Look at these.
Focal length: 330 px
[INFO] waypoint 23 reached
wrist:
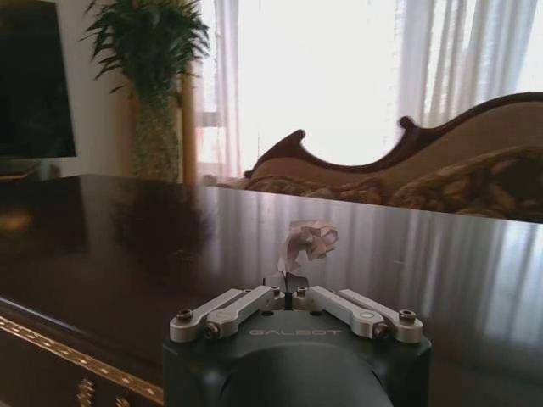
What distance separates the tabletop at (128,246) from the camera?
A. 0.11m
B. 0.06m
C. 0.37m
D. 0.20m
C. 0.37m

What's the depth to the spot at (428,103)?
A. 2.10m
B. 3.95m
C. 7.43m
A. 2.10m

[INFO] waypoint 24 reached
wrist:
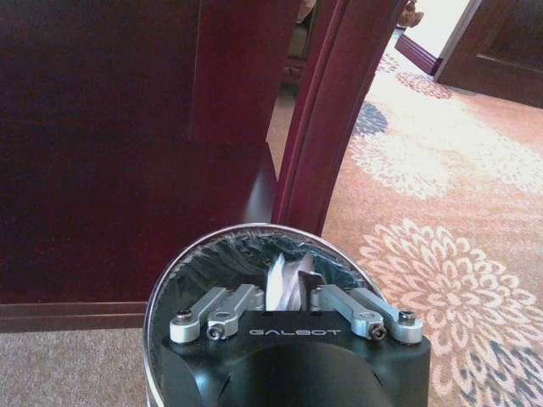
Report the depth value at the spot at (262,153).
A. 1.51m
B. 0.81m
B. 0.81m

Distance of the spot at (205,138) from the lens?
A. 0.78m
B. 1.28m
A. 0.78m

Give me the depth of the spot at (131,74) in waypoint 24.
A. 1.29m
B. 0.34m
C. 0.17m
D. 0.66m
D. 0.66m

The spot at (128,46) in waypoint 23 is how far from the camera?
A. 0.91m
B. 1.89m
B. 1.89m

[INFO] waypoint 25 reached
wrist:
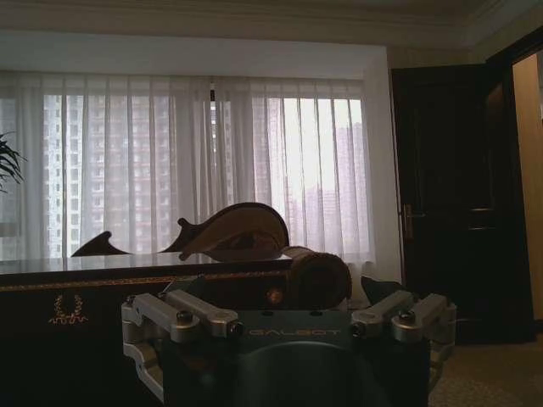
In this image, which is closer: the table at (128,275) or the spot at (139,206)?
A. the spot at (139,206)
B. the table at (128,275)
B. the table at (128,275)

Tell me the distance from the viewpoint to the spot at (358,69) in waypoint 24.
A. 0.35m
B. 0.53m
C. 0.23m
A. 0.35m

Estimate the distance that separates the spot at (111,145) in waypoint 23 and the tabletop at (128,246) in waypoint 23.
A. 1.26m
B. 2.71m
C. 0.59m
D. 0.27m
B. 2.71m

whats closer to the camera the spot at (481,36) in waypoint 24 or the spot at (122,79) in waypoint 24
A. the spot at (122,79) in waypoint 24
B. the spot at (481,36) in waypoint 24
A. the spot at (122,79) in waypoint 24

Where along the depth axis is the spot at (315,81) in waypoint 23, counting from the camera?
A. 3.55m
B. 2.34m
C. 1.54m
B. 2.34m

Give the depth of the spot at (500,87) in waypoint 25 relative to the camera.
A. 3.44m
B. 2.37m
B. 2.37m

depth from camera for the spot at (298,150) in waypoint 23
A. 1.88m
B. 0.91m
A. 1.88m

